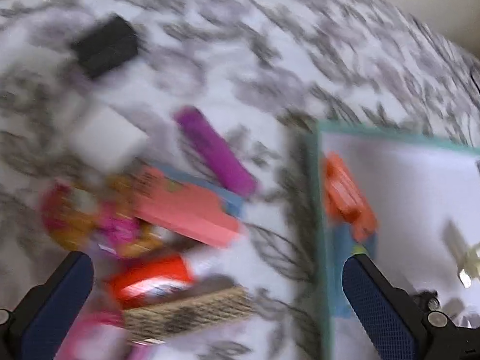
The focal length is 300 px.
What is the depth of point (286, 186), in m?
0.226
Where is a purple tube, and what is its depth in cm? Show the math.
Pixel: (211, 146)
Endpoints: (181, 109), (249, 196)
Span in pixels = sqrt((249 - 181)^2 + (196 - 109)^2) = 110 px
True span ≈ 8.1 cm
Distance = focal length * true span / span in pixels = 300 * 8.1 / 110 = 22.1 cm
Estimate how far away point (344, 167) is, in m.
0.215
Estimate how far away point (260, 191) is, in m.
0.221
